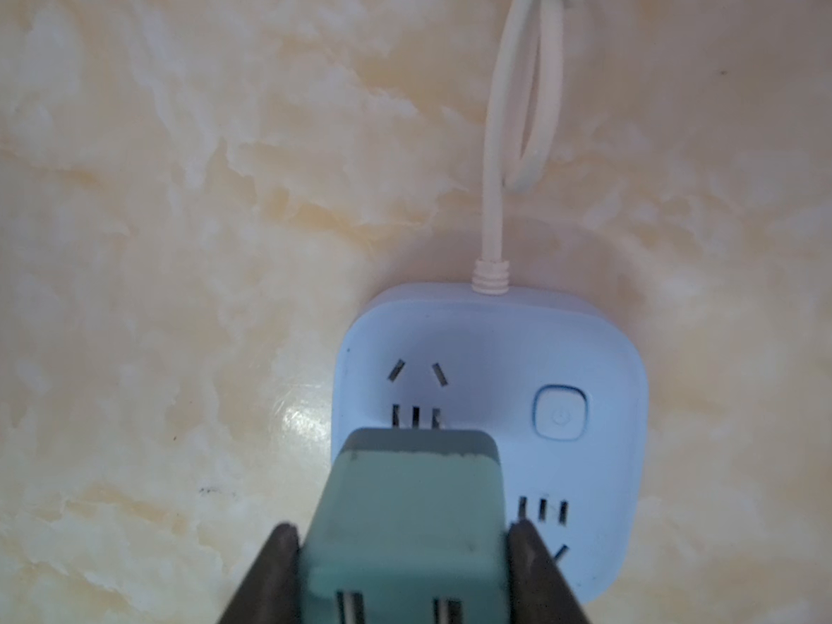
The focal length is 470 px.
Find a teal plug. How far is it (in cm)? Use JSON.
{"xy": [404, 598], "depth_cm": 8.1}
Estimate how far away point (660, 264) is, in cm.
16.2
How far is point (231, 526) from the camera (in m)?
0.205
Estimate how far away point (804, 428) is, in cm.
16.6
